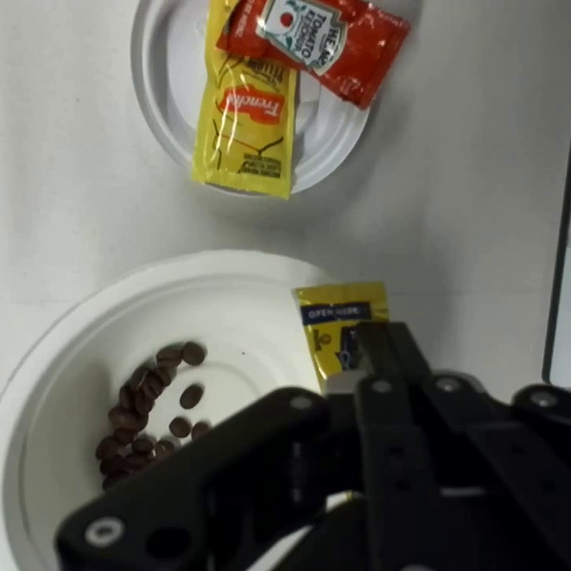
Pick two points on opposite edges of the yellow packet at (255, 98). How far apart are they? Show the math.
Actual span ≈ 3.4 cm
Endpoints: (202, 93), (295, 103)
Apparent span = √((295 - 202)² + (103 - 93)²) = 94 px
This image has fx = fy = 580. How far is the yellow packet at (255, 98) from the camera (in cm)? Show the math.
Distance = focal length · actual span / apparent span = 580 · 3.4 / 94 = 21.0 cm
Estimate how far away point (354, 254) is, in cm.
25.2
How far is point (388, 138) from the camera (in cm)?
24.7
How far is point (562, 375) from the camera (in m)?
0.291
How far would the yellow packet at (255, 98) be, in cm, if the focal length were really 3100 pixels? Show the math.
Distance = focal length · actual span / apparent span = 3100 · 3.4 / 94 = 112.1 cm
